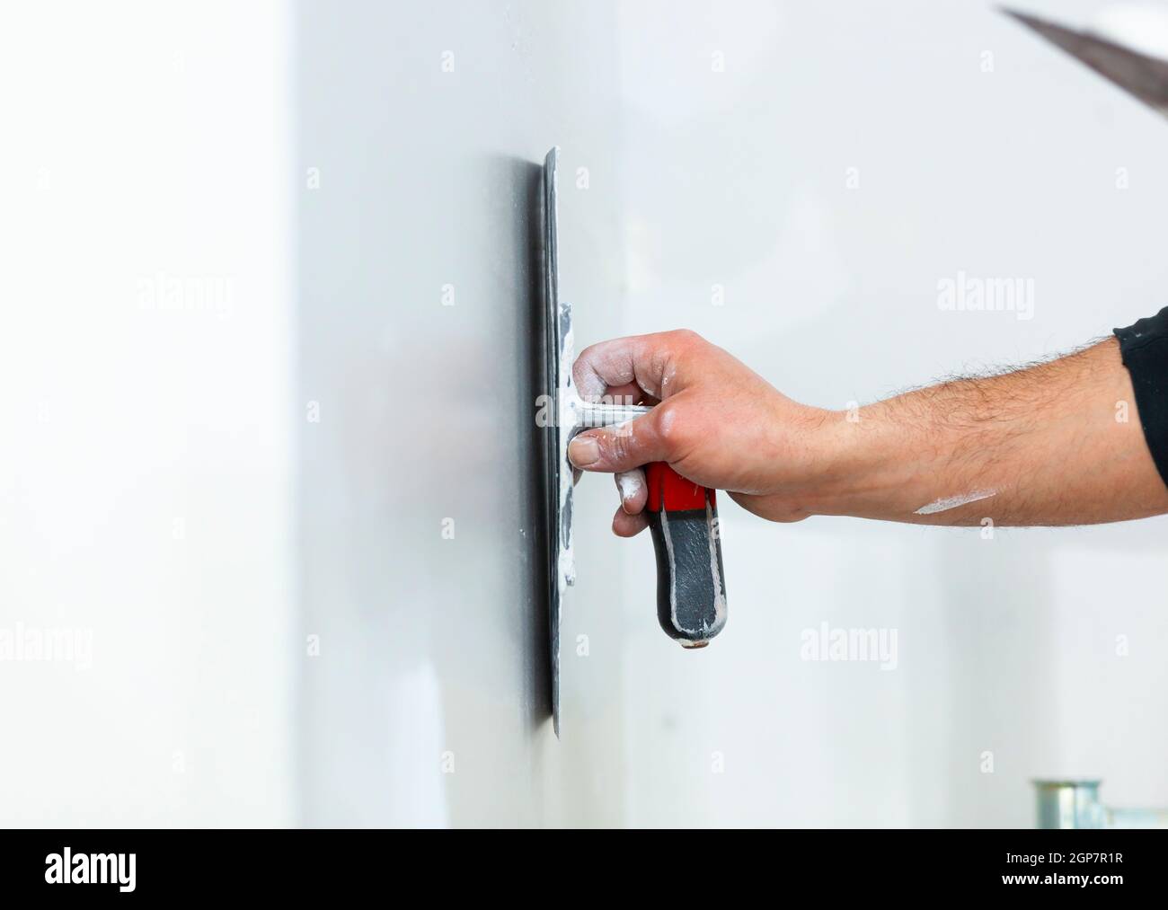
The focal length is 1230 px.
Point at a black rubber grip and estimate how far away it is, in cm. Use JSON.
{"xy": [688, 567], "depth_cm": 58.6}
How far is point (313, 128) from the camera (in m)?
0.386
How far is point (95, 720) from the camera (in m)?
0.337
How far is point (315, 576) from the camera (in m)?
0.381
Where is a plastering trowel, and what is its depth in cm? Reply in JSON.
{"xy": [667, 490], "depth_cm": 59.7}
